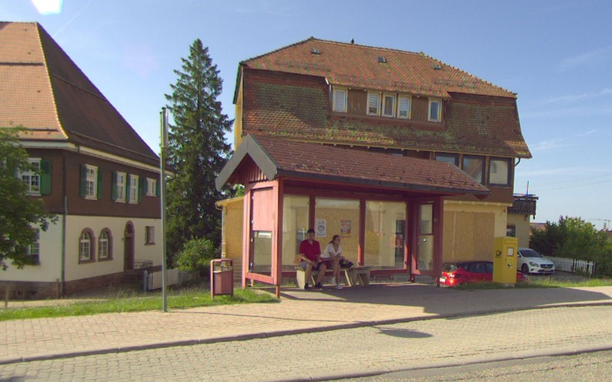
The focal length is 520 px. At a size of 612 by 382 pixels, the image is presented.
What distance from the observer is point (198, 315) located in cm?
827

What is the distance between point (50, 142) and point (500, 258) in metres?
24.4

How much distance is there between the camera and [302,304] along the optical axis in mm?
9320

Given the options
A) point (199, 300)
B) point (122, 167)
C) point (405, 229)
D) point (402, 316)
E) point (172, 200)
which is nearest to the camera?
point (402, 316)

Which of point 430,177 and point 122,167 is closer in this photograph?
point 430,177

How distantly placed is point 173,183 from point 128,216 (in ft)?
57.1

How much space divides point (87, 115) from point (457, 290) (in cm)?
2962

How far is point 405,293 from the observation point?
36.3 feet

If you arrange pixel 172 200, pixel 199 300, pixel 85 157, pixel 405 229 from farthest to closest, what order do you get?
pixel 172 200 → pixel 85 157 → pixel 405 229 → pixel 199 300

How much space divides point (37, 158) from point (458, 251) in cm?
2314

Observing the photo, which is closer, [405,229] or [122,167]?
[405,229]

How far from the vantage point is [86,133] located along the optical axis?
32.0 meters

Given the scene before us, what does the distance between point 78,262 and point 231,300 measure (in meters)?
24.3

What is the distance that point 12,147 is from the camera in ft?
79.0

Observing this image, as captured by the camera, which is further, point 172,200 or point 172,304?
point 172,200

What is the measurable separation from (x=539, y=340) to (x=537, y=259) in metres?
23.7

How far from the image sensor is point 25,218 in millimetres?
26342

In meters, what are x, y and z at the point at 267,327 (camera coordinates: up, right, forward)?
(-1.96, -0.56, 7.71)

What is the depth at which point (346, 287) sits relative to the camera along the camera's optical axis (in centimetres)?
1171

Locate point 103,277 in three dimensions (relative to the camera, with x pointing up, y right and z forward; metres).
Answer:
(-5.31, -12.59, 33.63)

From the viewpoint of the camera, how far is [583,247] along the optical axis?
103ft

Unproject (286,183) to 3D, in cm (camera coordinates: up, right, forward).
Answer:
(17, -45, 1285)

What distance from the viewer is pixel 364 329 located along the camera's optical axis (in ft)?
26.0
